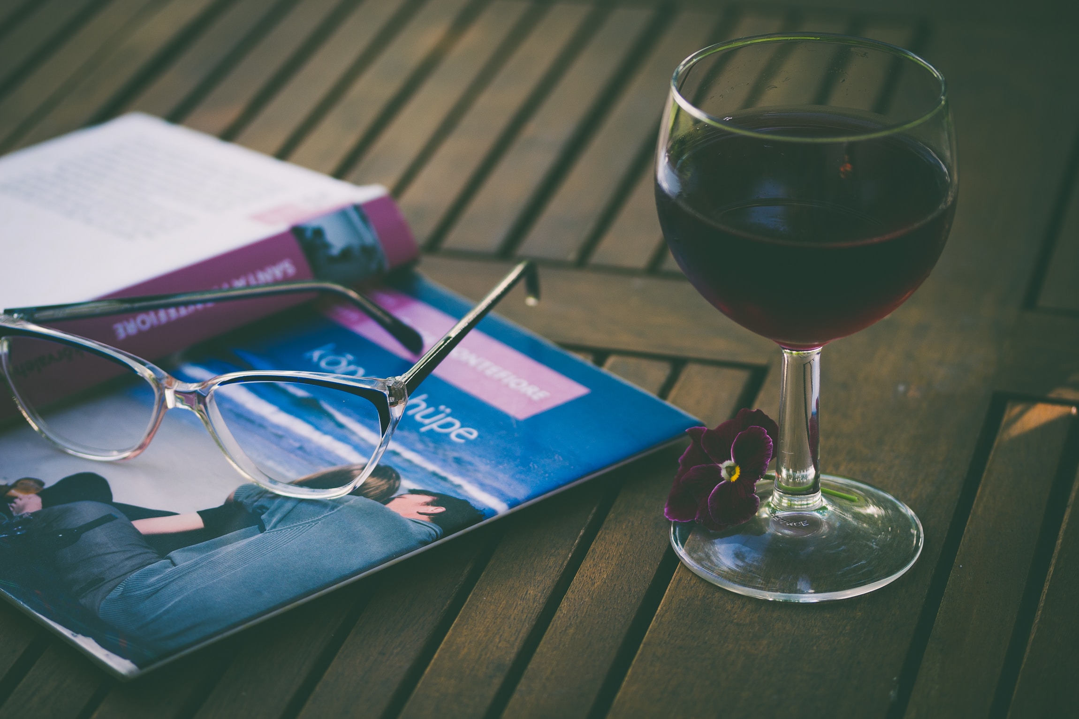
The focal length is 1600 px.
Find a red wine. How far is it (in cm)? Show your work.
Location: (803, 224)
Edge pixels: (660, 214), (945, 233)
Size in the image = √((945 − 660)² + (233 − 214)²) = 286 px
Real size ≈ 7.0 cm
Distance from the camera = focal length × real size / size in the image = 1600 × 7.0 / 286 = 39.2 cm
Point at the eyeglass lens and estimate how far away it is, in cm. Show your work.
Location: (298, 431)
Edge pixels: (209, 410), (376, 446)
Size in the image = √((376 − 209)² + (446 − 410)²) = 171 px
Real size ≈ 5.2 cm
Distance from the camera = focal length × real size / size in the image = 1600 × 5.2 / 171 = 48.7 cm
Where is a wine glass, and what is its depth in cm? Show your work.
Location: (807, 266)
Edge pixels: (807, 34), (807, 598)
Size in the image = 598 − 34 = 564 px
Real size ≈ 14.4 cm
Distance from the camera = focal length × real size / size in the image = 1600 × 14.4 / 564 = 40.9 cm
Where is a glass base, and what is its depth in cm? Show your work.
Location: (807, 546)
Edge pixels: (682, 558), (922, 533)
Size in the image = √((922 − 682)² + (558 − 533)²) = 241 px
Real size ≈ 6.5 cm
Distance from the camera = focal length × real size / size in the image = 1600 × 6.5 / 241 = 43.2 cm
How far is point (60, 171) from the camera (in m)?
0.598
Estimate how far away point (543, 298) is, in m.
0.574
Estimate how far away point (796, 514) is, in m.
0.444
